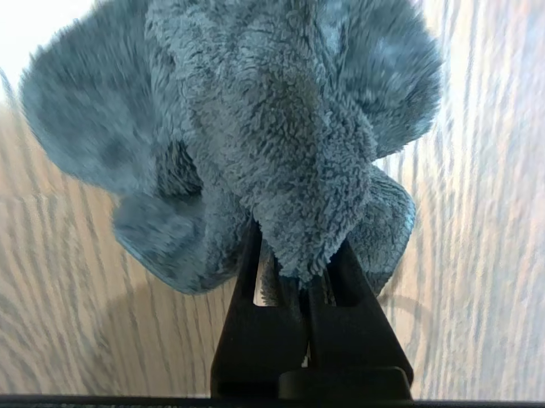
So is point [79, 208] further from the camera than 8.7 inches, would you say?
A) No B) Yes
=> A) No
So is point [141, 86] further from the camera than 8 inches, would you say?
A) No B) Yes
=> A) No
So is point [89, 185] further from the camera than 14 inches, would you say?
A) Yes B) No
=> B) No
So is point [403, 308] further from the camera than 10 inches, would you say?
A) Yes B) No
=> B) No
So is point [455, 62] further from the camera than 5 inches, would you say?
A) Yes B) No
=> A) Yes
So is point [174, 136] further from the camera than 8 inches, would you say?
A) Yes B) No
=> B) No
